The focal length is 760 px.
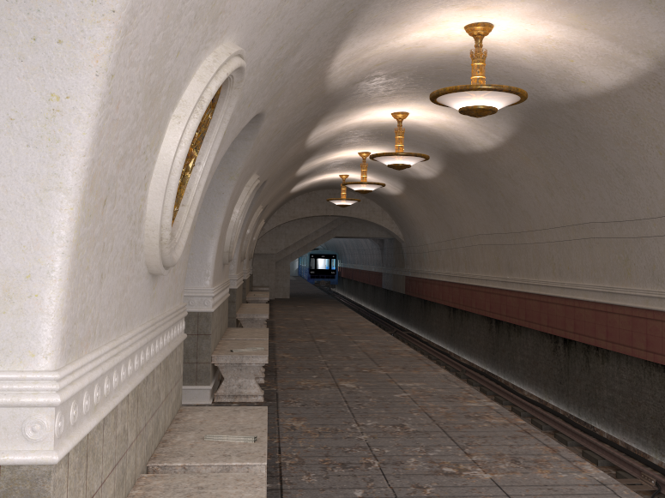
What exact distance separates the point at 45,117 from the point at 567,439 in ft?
33.1

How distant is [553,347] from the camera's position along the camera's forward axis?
13.6 m

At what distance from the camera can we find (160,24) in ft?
8.10

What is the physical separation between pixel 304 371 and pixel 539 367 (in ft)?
18.7

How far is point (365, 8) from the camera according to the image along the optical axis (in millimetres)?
6098

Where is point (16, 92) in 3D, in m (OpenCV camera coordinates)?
(-0.87, -0.43, 2.11)

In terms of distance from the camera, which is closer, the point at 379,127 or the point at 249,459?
the point at 249,459

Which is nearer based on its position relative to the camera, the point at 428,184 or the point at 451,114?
the point at 451,114

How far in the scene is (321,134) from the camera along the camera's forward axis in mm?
12744

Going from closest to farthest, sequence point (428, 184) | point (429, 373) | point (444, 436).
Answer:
point (444, 436)
point (429, 373)
point (428, 184)

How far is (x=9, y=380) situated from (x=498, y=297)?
15050 millimetres

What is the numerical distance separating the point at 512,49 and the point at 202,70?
232 inches

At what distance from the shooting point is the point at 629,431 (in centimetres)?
1070

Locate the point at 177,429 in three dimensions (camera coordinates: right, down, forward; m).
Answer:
(-0.95, 1.10, 4.72)

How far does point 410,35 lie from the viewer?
7814 millimetres

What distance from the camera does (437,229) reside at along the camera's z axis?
21.4m

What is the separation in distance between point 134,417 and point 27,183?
167 cm

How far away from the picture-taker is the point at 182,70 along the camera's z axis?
10.2 ft

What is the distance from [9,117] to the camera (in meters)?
2.14

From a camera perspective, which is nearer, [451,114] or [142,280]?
[142,280]

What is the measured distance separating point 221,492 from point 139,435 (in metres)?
0.52

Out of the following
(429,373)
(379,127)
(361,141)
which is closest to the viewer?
(429,373)

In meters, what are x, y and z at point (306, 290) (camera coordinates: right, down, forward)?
(-1.23, 1.98, 36.90)
